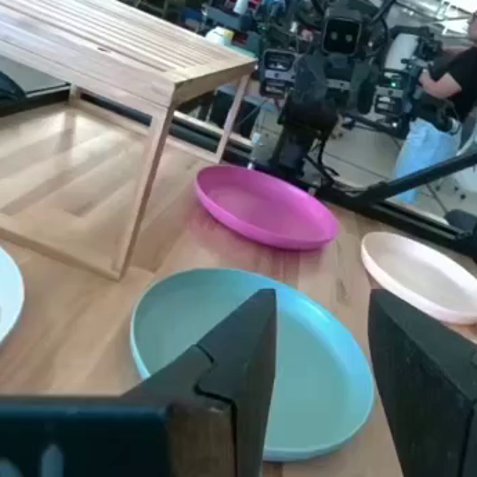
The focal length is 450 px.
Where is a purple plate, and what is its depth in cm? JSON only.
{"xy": [259, 205], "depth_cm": 62.6}
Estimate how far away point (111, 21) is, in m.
0.440
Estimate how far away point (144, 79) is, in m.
0.302
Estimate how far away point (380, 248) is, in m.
0.642
